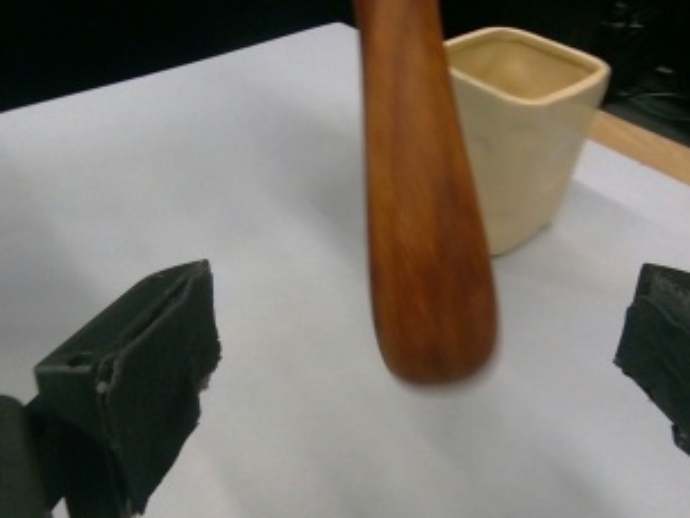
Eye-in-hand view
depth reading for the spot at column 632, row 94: 1769 mm
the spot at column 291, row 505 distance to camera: 209 mm
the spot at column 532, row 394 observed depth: 243 mm
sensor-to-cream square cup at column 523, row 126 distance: 239 mm
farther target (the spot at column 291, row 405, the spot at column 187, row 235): the spot at column 187, row 235
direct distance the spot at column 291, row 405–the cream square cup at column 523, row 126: 178 mm
